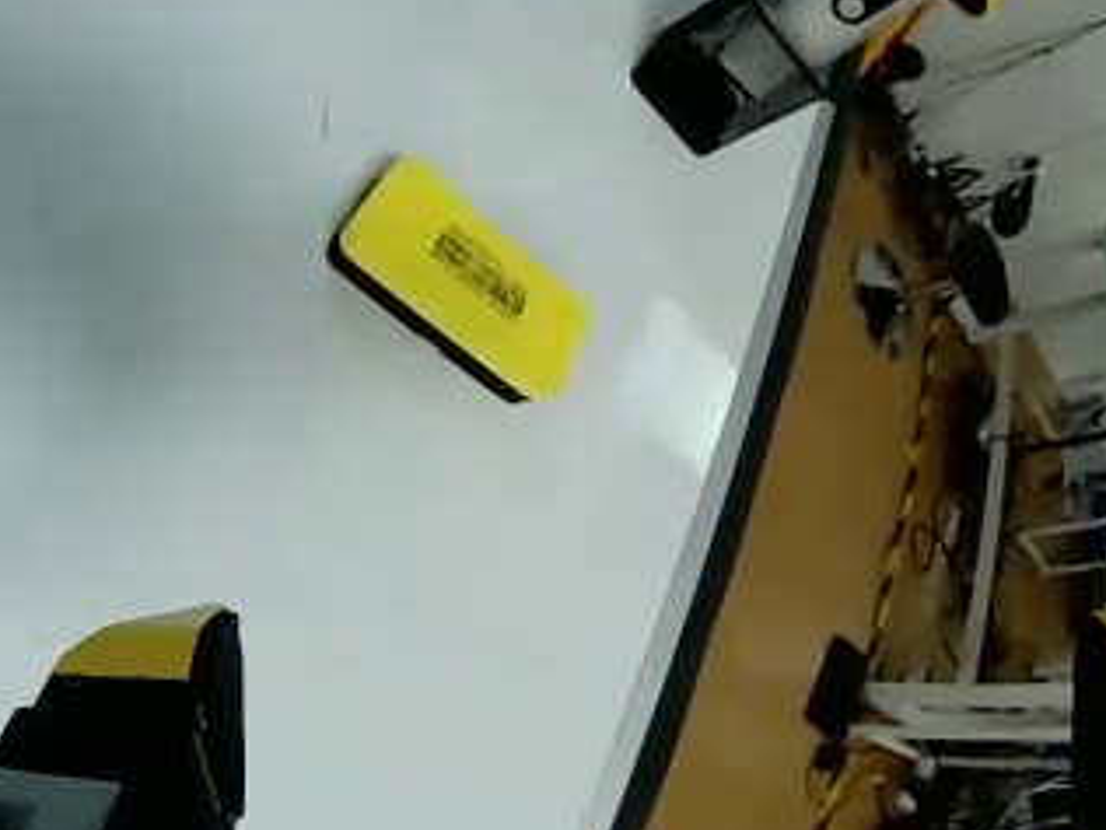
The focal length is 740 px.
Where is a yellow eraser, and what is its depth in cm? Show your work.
Pixel: (449, 274)
Endpoints: (365, 201), (568, 373)
Span in the image = sqrt((568 - 365)**2 + (373 - 201)**2) = 266 px
Actual span ~ 11.0 cm
Distance from the camera = focal length * actual span / span in the image = 740 * 11.0 / 266 = 30.6 cm
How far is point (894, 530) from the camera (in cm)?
201.8
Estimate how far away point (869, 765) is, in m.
1.676
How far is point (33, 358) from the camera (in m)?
0.177
